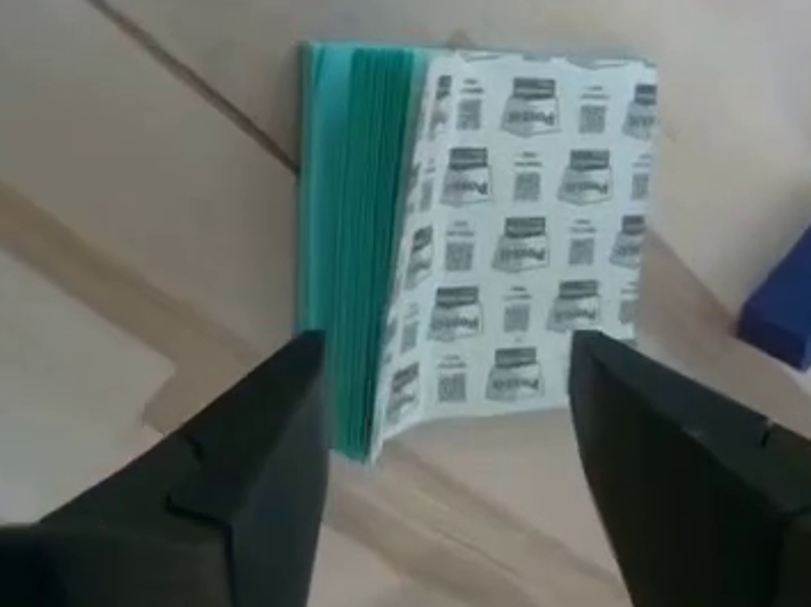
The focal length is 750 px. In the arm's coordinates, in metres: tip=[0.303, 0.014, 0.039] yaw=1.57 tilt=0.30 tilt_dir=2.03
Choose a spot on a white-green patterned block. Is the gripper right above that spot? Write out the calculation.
White-green patterned block: at (493, 239)
Where the gripper would land: (409, 301)
Offset right in the image ≈ 0.022 m
Offset up in the image ≈ 0.008 m
Image right, in the arm's axes = (cos(yaw), sin(yaw)) = (cos(1.57), sin(1.57)) = (0.001, 1.000)
Image up, in the arm's axes = (-sin(yaw), cos(yaw)) = (-1.000, 0.001)
Move = offset right · image right + offset up · image up = 0.022 · (0.001, 1.000) + 0.008 · (-1.000, 0.001) = (-0.008, 0.022) m
New position = tip + move = (0.303, 0.014) + (-0.008, 0.022) = (0.295, 0.036) m
Length of the move = √((-0.008)² + 0.022²) = 0.023 m
Lined up (within 0.02 m)? 0.023 ≥ 0.02, so no
